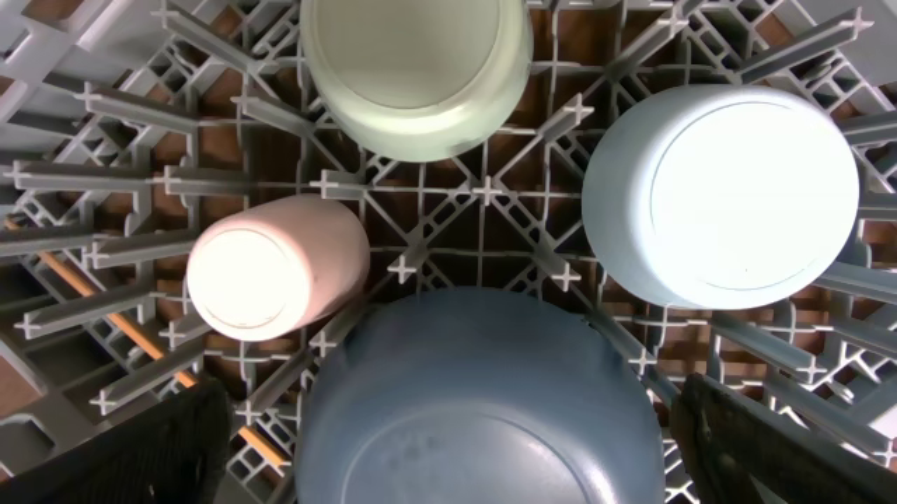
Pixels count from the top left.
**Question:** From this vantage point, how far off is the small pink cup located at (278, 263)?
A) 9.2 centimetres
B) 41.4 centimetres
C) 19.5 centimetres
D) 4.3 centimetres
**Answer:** C)

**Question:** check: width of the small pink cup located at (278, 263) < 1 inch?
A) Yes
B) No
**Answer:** B)

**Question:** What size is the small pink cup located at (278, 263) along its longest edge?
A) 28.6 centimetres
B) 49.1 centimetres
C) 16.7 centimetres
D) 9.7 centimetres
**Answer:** D)

